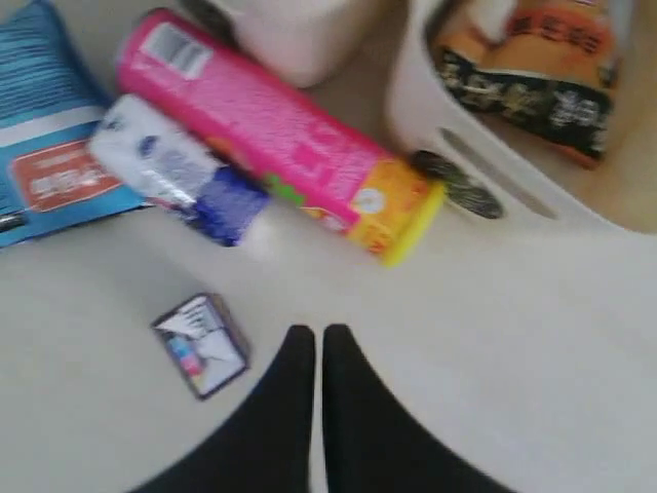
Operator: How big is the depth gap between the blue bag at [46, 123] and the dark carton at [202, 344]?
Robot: 1.8 inches.
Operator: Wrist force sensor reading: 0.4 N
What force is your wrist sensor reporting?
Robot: 0.4 N
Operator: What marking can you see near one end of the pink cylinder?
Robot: There is a white patch with dark barcode stripes on it.
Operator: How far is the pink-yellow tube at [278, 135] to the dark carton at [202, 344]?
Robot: 5.2 inches.
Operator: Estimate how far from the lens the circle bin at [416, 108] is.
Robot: 11.2 inches.
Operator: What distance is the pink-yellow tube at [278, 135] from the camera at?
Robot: 12.2 inches.
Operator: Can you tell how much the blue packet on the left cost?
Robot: No, I can't tell its price from this photo.
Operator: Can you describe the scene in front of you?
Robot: I see a pale surface with several colourful packaged items on it, including a pink and yellow cylinder, a blue packet and a small box. White containers are at the top, and one of them holds an orange and black packet. My dark gripper fingers show at the bottom.
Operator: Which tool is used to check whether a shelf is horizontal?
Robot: A spirit level
